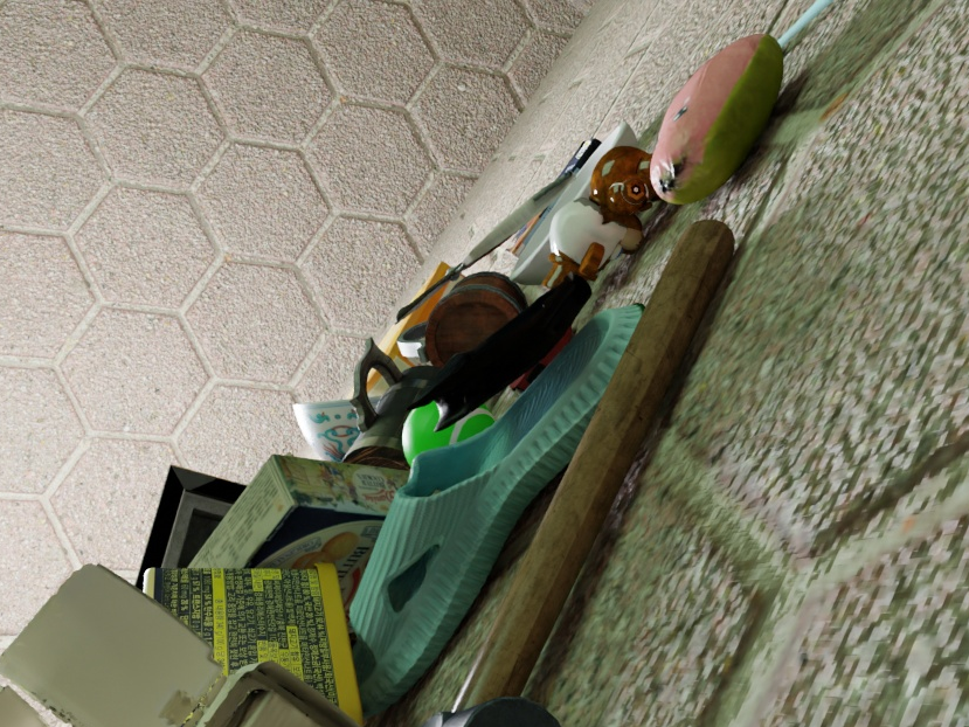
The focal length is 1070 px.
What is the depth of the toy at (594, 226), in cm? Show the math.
Edge pixels: (650, 154), (545, 284)
Actual span across the view ≈ 11.3 cm
Span in pixels = √((650 - 545)² + (284 - 154)²) = 167 px
Distance = focal length × actual span / span in pixels = 1070 × 11.3 / 167 = 72.4 cm
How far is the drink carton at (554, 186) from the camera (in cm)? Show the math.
Edge pixels: (593, 137), (510, 253)
Actual span across the view ≈ 13.4 cm
Span in pixels = √((593 - 510)² + (253 - 137)²) = 143 px
Distance = focal length × actual span / span in pixels = 1070 × 13.4 / 143 = 100.3 cm
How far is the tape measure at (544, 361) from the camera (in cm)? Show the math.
Edge pixels: (513, 390), (574, 332)
Actual span across the view ≈ 5.9 cm
Span in pixels = √((574 - 513)² + (390 - 332)²) = 84 px
Distance = focal length × actual span / span in pixels = 1070 × 5.9 / 84 = 75.2 cm
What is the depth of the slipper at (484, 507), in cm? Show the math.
Edge pixels: (638, 306), (363, 711)
Actual span across the view ≈ 26.8 cm
Span in pixels = √((638 - 363)² + (711 - 306)²) = 490 px
Distance = focal length × actual span / span in pixels = 1070 × 26.8 / 490 = 58.5 cm
